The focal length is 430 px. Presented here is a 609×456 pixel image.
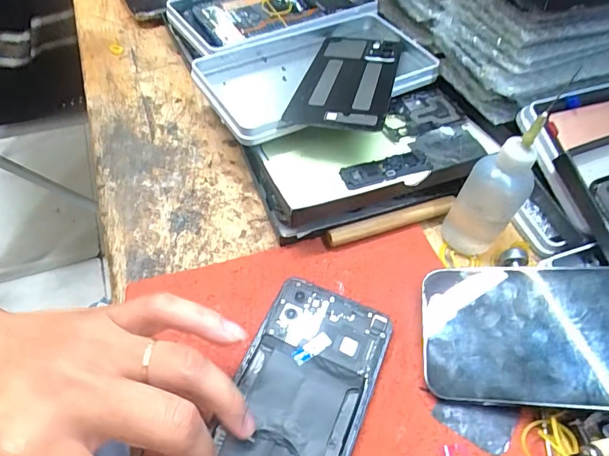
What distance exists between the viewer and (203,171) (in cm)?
33.5

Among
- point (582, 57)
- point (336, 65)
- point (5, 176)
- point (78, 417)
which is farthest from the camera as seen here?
point (5, 176)

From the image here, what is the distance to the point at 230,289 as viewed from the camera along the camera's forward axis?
0.276 meters

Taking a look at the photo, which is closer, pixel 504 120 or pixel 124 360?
pixel 124 360

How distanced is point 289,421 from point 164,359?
77 mm

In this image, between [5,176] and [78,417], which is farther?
[5,176]

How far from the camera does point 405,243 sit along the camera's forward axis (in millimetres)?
301

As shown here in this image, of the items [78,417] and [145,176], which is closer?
[78,417]

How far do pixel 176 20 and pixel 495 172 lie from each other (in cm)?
30.7

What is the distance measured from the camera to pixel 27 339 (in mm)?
192

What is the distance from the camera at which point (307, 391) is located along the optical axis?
9.24 inches

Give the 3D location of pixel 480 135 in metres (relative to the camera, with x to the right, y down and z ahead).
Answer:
(0.132, -0.069, 0.325)

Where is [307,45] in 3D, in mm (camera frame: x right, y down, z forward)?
(2, -159, 377)

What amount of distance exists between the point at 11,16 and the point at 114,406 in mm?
617

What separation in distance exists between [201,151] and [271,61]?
101 mm

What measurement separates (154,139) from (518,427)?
320 mm

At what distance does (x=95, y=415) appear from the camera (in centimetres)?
17.0

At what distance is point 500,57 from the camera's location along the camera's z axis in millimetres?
286

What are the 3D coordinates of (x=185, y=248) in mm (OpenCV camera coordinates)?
(-81, 14, 296)

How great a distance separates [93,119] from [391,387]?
1.018ft

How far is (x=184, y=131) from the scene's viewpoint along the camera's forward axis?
1.167 ft

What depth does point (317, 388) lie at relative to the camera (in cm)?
23.6

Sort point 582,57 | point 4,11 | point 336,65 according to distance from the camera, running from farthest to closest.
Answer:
point 4,11
point 336,65
point 582,57
